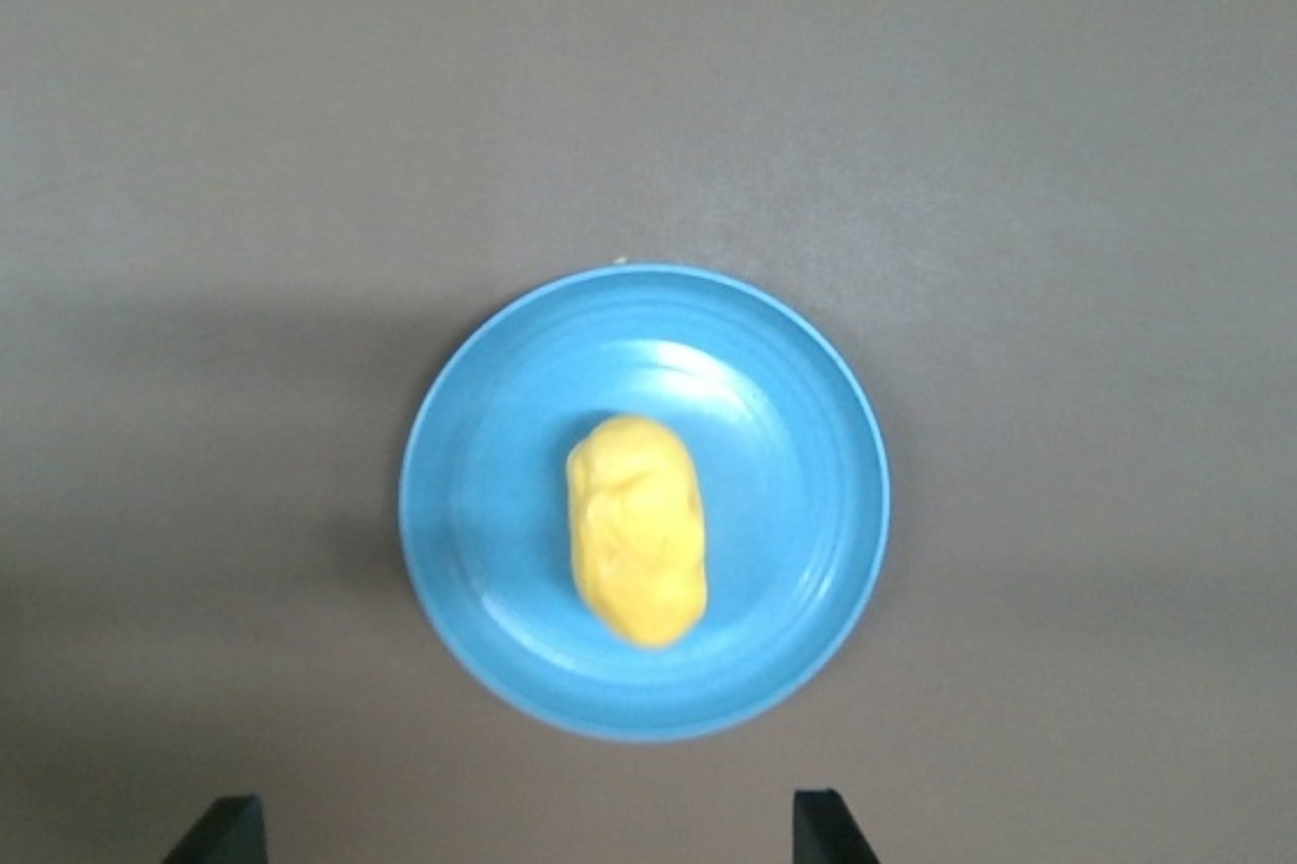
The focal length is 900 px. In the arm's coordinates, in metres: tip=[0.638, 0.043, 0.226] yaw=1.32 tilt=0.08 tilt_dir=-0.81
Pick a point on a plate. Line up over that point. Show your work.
Plate: pixel (816, 596)
Going straight down, the gripper lands at: (576, 553)
Gap right in the picture ≈ 0.098 m
Gap up in the picture ≈ -0.028 m
Picture right, in the arm's axes = (cos(yaw), sin(yaw)) = (cos(1.32), sin(1.32)) = (0.248, 0.969)
Picture up, in the arm's axes = (-sin(yaw), cos(yaw)) = (-0.969, 0.248)
Move = gap right × picture right + gap up × picture up = 0.098 × (0.248, 0.969) + (-0.028) × (-0.969, 0.248) = (0.051, 0.088) m
Target = tip + move = (0.638, 0.043) + (0.051, 0.088) = (0.689, 0.131) m
Length of the move = √(0.051² + 0.088²) = 0.102 m
Lined up to begin with (within 0.02 m)? 0.102 ≥ 0.02, so no
